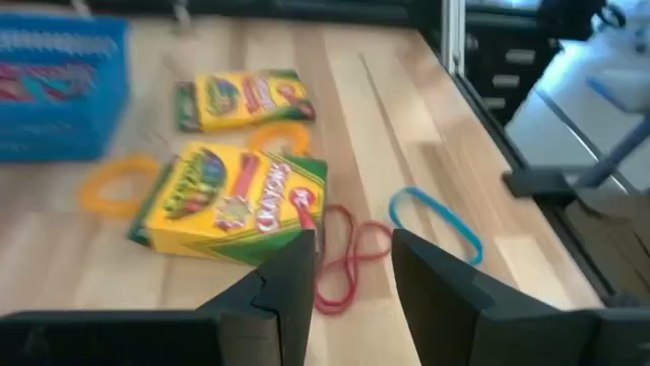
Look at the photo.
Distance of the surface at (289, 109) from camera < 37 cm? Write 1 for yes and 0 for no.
1

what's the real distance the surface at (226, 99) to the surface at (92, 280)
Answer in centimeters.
17.1 cm.

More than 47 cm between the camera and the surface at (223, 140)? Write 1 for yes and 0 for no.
0

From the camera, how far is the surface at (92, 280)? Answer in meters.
0.182 m.

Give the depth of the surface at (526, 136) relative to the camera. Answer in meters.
1.738 m.

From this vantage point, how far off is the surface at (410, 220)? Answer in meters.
0.238 m.

